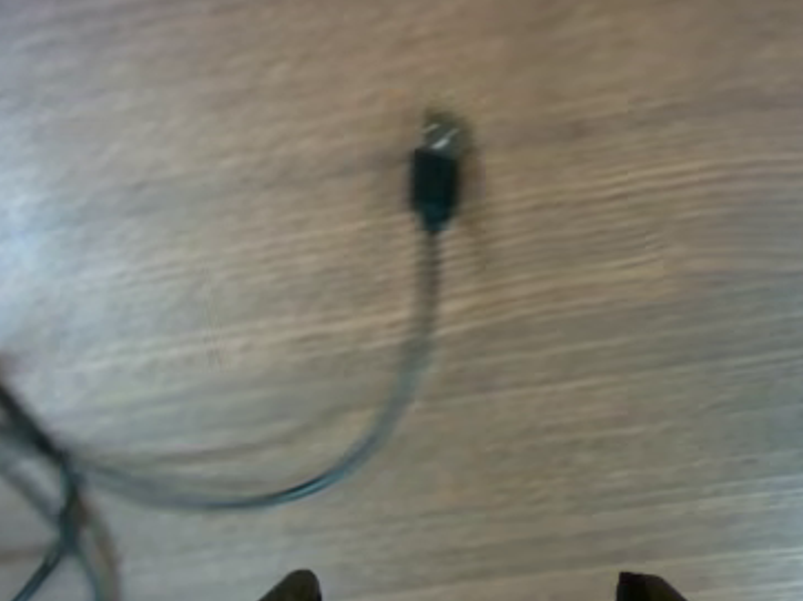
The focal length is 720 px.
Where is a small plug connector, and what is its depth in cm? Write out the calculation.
Pixel: (433, 189)
Edge pixels: (428, 228), (445, 114)
Size in pixels = sqrt((445 - 428)**2 + (228 - 114)**2) = 115 px
True size ~ 3.3 cm
Depth = focal length * true size / size in pixels = 720 * 3.3 / 115 = 20.7 cm
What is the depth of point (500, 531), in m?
0.234
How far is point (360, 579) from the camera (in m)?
0.236
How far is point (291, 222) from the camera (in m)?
0.214
